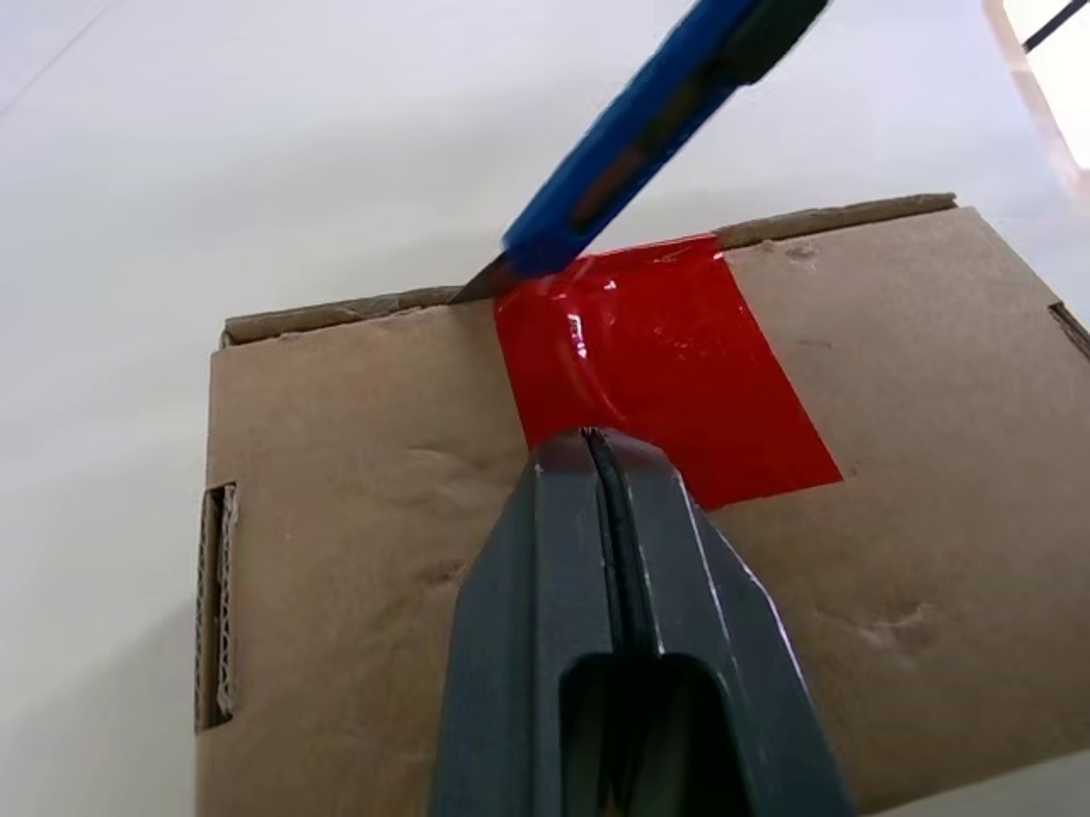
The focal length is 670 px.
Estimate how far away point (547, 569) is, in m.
0.06
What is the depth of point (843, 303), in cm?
12.0
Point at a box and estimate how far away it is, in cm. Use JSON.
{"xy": [426, 513], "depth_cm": 9.7}
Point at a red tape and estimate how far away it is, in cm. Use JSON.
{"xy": [663, 366], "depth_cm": 11.1}
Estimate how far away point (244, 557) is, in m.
0.10
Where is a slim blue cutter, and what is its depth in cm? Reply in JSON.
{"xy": [639, 126], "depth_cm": 10.3}
